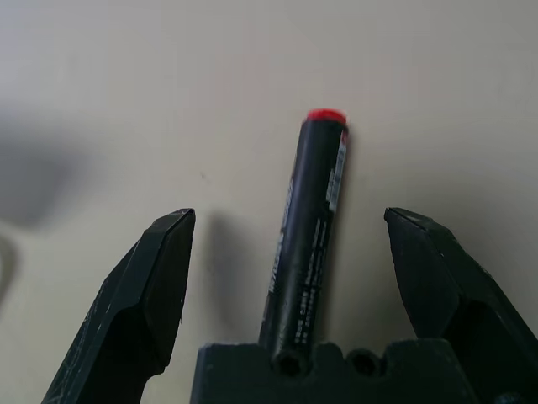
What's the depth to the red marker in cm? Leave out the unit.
11.3
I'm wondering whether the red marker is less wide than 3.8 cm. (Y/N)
Y
